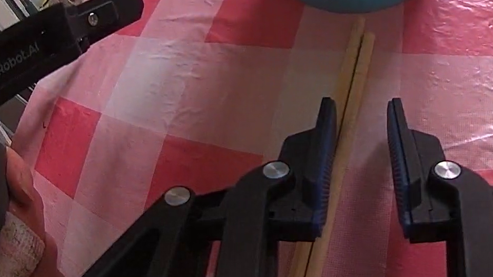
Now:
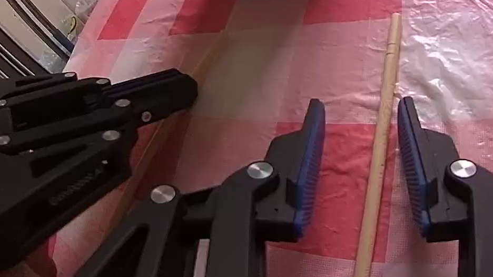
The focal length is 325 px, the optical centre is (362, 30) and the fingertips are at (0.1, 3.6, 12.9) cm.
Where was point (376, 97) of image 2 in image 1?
out of view
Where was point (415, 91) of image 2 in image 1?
out of view
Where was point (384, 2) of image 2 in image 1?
[490, 38]
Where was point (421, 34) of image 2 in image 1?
out of view
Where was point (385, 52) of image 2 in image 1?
out of view
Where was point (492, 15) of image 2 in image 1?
out of view
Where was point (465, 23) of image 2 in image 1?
out of view
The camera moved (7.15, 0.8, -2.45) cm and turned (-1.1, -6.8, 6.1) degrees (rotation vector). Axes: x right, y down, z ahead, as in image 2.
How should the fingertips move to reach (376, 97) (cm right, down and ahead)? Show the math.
Same point in image 1: out of view, so can't triangulate
Depth by eye ≈ 13.8 cm
Right of the camera = (x - centre x) · depth / focal length = (376 - 362) · 13.8 / 325 = 0.6 cm
Down from the camera = (y - centre y) · depth / focal length = (97 - 30) · 13.8 / 325 = 2.8 cm
Offset = (right, down, depth) - fingertips = (0.6, 2.8, 13.8) - (0.1, 3.6, 12.9) = (0.5, -0.8, 0.9) cm
Would the fingertips close on that exact spot? maybe
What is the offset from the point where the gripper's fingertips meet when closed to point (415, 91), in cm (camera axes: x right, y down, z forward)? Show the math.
Same point in image 1: out of view, so can't triangulate
Depth by eye ≈ 13.5 cm
Right of the camera = (x - centre x) · depth / focal length = (415 - 362) · 13.5 / 325 = 2.2 cm
Down from the camera = (y - centre y) · depth / focal length = (91 - 30) · 13.5 / 325 = 2.5 cm
Offset = (right, down, depth) - fingertips = (2.2, 2.5, 13.5) - (0.1, 3.6, 12.9) = (2.1, -1.1, 0.6) cm
Would the fingertips close on that exact spot? maybe
